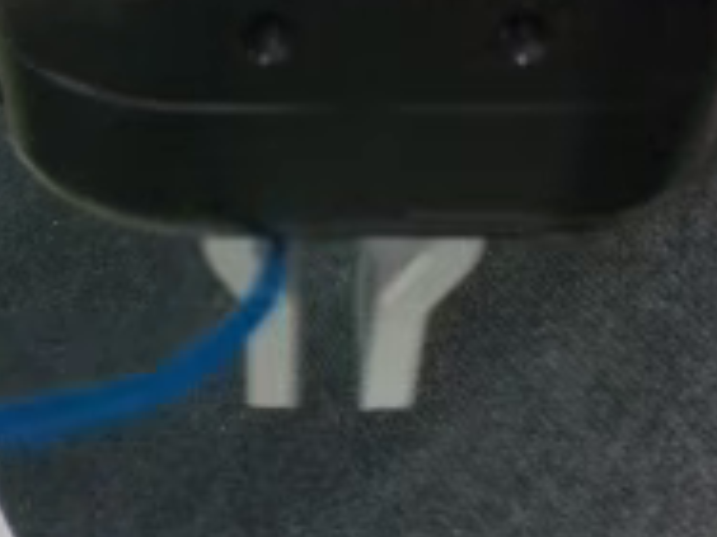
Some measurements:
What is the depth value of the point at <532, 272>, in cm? 55.3 centimetres
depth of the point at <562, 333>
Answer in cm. 53.4 centimetres
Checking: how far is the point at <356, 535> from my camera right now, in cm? 51.9 centimetres
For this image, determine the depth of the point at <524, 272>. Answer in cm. 55.4 centimetres
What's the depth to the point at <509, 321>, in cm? 54.5 centimetres
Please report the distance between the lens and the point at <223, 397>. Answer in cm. 58.4 centimetres
